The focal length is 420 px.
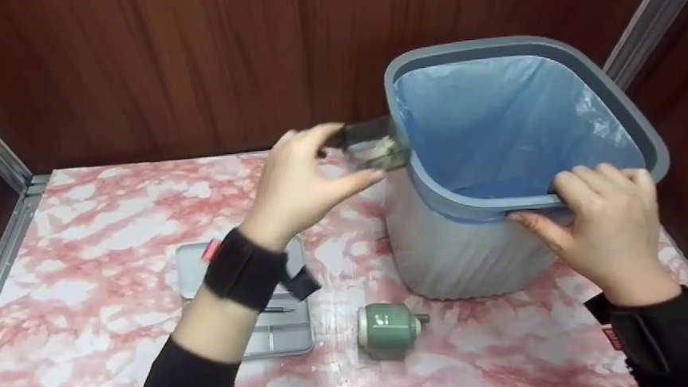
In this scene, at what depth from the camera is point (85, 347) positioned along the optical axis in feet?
1.997

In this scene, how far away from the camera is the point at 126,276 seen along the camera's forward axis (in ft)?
2.233

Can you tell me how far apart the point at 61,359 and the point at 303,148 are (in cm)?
53.9

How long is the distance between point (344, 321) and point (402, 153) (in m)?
0.330

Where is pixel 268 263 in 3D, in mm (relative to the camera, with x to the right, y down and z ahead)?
(-64, 59, 354)

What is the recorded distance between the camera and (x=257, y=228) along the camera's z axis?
35.1cm

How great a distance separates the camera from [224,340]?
0.337 meters

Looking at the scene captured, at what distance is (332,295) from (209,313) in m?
0.359

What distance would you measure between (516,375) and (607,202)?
0.323 m

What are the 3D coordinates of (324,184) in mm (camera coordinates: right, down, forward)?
(-17, -8, 367)

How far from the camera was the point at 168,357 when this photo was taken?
1.125 feet

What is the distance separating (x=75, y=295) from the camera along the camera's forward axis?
2.152 feet

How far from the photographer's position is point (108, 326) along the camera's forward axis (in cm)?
62.9

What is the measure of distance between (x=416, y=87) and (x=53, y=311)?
0.665m

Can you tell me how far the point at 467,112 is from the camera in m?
0.605

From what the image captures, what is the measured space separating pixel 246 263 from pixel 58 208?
64.3 centimetres

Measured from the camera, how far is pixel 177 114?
2.540ft

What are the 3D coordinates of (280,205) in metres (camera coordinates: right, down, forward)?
(-0.054, 0.010, 0.355)
